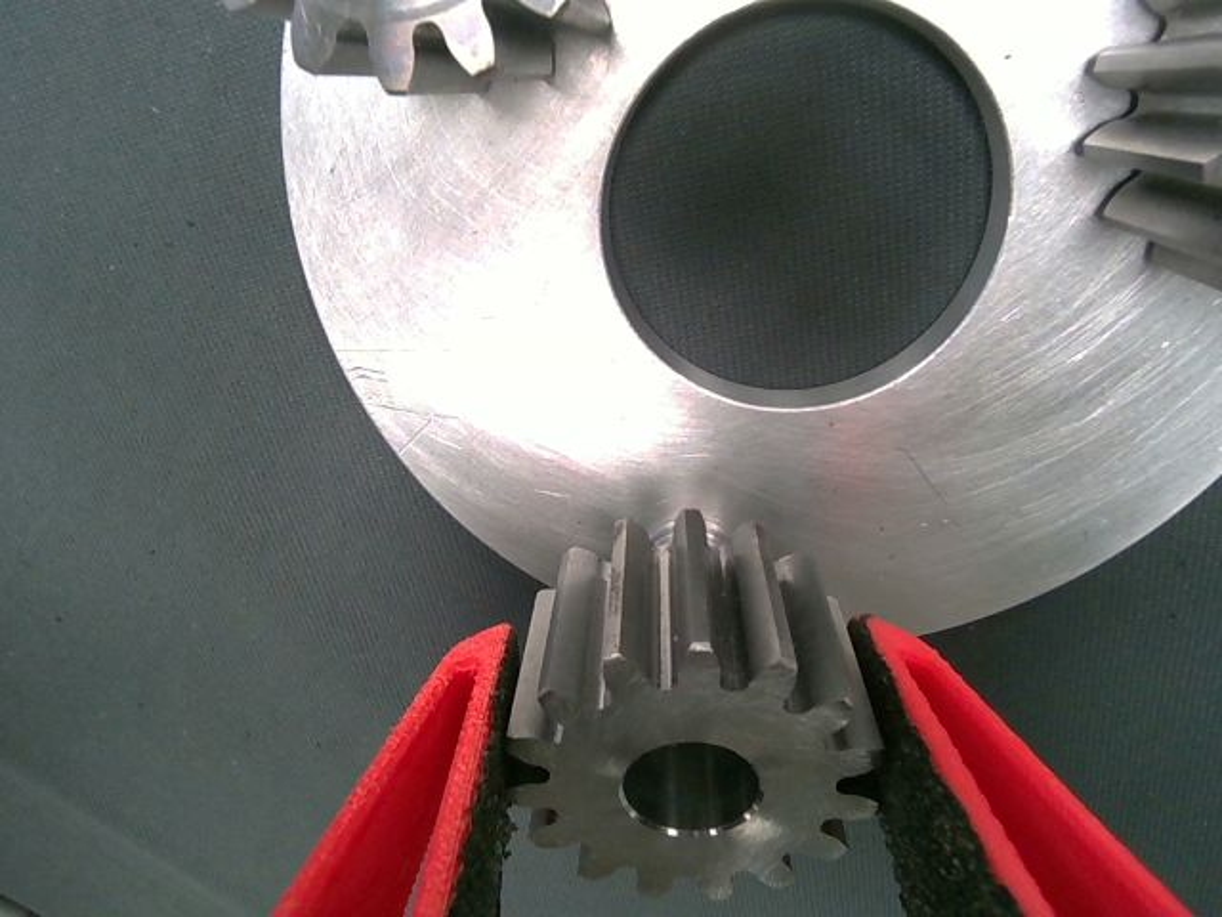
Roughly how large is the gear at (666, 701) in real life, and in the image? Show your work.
Real size ≈ 3.8 cm
Endpoints: (518, 693), (870, 713)
Size in the image = √((870 - 518)² + (713 - 693)²) = 353 px
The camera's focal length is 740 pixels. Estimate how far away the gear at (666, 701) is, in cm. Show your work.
Depth = focal length × real size / size in the image = 740 × 3.8 / 353 = 8.0 cm
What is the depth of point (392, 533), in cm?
13.0
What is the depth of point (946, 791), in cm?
6.7
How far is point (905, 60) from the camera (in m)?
0.09
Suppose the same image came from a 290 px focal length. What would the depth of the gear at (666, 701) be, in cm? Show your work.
Depth = focal length × real size / size in the image = 290 × 3.8 / 353 = 3.1 cm
